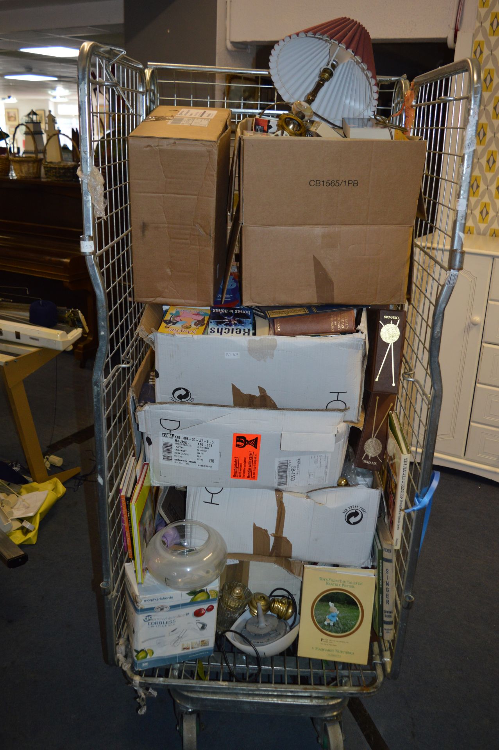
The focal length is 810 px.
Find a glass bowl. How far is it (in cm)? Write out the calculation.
Position in the image: (186, 555)
Endpoints: (145, 559), (226, 552)
Size in the image = sqrt((226 - 145)^2 + (559 - 552)^2) = 81 px
True size: about 17.2 cm
Depth = focal length * true size / size in the image = 810 * 17.2 / 81 = 172.0 cm
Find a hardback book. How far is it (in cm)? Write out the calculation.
Position in the image: (396, 478)
Endpoints: (396, 415), (396, 548)
Size in the image = 548 - 415 = 133 px
True size: about 27.7 cm
Depth = focal length * true size / size in the image = 810 * 27.7 / 133 = 168.7 cm
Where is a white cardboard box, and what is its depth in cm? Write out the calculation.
Position in the image: (258, 368)
Endpoints: (154, 357), (362, 377)
Size in the image = sqrt((362 - 154)^2 + (377 - 357)^2) = 209 px
True size: about 42.2 cm
Depth = focal length * true size / size in the image = 810 * 42.2 / 209 = 163.6 cm
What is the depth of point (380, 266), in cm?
159.3
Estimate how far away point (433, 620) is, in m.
2.209
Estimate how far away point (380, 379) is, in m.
1.683
